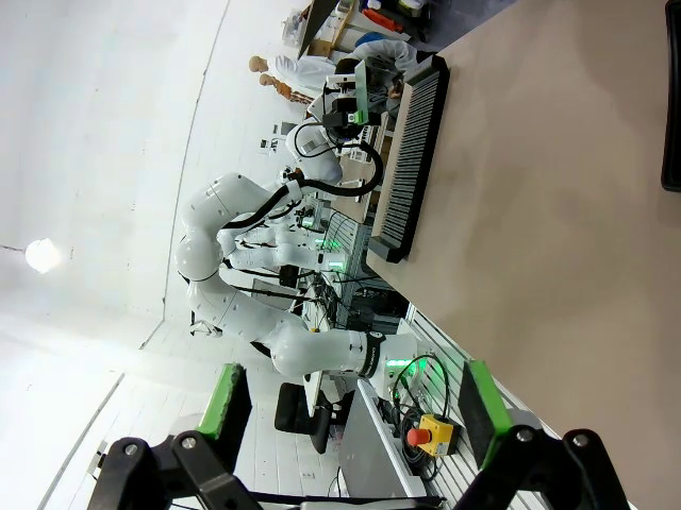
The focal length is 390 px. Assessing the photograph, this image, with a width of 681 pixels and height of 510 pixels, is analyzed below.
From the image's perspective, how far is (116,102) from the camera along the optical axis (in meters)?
4.382

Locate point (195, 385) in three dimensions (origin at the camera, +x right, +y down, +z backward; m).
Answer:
(-1.622, 1.339, -3.860)

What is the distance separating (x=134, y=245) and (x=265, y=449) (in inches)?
136.30

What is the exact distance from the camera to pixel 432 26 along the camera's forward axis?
3.420m

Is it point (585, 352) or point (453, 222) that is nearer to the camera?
point (585, 352)

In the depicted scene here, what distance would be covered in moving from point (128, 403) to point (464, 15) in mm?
4706

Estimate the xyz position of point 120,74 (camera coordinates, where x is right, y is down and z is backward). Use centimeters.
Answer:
(-312.6, -266.2, -429.8)

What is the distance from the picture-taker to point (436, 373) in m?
0.902

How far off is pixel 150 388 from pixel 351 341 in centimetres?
341.8

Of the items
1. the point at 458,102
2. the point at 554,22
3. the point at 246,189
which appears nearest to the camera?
the point at 554,22

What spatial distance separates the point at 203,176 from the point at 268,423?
10.978 feet

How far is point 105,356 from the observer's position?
3.745 metres

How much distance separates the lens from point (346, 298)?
6.718 ft

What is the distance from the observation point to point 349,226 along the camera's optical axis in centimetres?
223.1

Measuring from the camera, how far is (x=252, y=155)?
5054 mm

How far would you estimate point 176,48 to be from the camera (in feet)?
14.521

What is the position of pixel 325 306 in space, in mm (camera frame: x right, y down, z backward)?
(-108, 262, -2326)

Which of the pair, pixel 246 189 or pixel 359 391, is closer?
pixel 246 189

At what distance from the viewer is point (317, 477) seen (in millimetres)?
2925

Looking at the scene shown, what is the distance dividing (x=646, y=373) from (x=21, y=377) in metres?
4.375

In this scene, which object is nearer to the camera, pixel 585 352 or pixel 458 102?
pixel 585 352

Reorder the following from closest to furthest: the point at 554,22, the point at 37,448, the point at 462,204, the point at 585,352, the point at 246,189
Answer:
the point at 585,352 → the point at 554,22 → the point at 462,204 → the point at 246,189 → the point at 37,448

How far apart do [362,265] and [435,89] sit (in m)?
1.392
